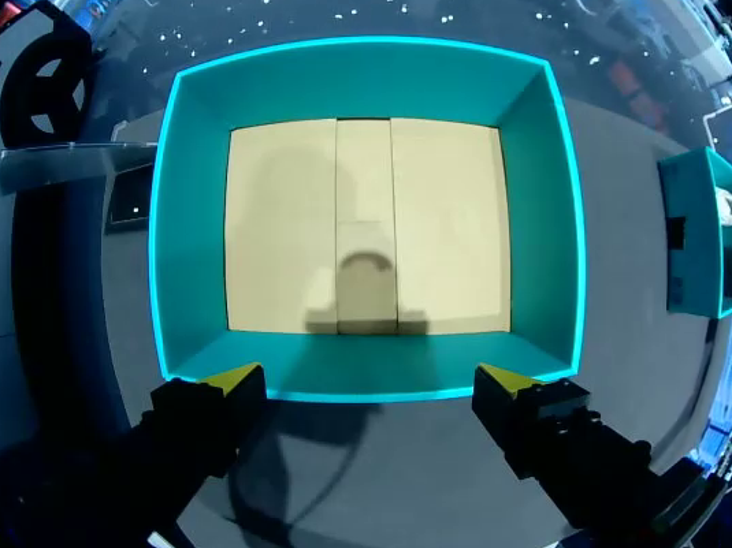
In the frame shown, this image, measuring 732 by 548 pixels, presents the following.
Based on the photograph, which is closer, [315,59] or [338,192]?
[315,59]

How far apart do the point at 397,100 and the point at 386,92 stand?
2.1 centimetres

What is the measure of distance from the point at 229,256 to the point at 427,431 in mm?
342

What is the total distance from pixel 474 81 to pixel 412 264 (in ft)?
0.707

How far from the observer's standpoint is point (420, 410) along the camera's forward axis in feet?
1.117

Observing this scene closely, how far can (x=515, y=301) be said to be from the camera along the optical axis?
314 millimetres

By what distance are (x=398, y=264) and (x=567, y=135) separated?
22.6cm

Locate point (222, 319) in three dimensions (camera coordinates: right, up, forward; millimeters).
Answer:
(-178, -56, 325)

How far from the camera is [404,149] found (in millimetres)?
321

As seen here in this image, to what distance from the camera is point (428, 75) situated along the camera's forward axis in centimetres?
23.1

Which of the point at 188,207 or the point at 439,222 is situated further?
the point at 439,222

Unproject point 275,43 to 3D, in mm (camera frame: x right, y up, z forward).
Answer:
(-145, 350, 322)

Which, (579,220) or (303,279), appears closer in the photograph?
(579,220)

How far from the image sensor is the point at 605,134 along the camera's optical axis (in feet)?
1.037

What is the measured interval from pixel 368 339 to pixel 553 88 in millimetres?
325

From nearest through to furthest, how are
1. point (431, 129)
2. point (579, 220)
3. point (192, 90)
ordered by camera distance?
point (579, 220) → point (192, 90) → point (431, 129)

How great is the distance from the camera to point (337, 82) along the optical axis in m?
0.248

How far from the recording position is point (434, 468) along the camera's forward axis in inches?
13.56

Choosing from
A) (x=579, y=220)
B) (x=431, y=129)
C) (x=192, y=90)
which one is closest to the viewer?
(x=579, y=220)

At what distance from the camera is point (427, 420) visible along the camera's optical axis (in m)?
0.341

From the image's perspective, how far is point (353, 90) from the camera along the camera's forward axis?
26.3 cm

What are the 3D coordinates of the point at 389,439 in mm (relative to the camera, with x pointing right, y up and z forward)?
(28, -222, 343)

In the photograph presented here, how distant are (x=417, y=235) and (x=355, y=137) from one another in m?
0.141
